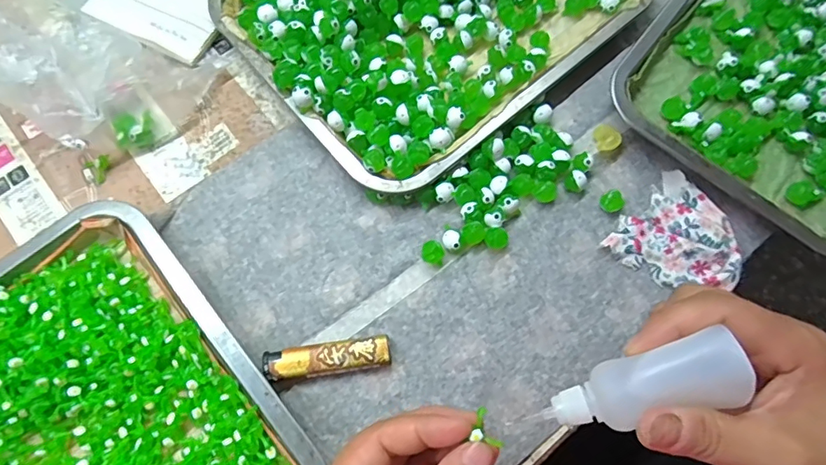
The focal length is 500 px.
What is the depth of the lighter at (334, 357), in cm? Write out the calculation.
Endpoints: (262, 368), (389, 349)
Physical span ≈ 8.3 cm
Span in the image = √((389 − 262)² + (368 − 349)²) = 128 px
Distance from the camera = focal length × physical span ÷ span in the image = 500 × 8.3 ÷ 128 = 32.4 cm
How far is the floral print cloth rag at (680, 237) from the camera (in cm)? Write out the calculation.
Endpoints: (650, 197), (738, 281)
Physical span ≈ 8.5 cm
Span in the image = √((738 − 650)² + (281 − 197)²) = 122 px
Distance from the camera = focal length × physical span ÷ span in the image = 500 × 8.5 ÷ 122 = 34.8 cm
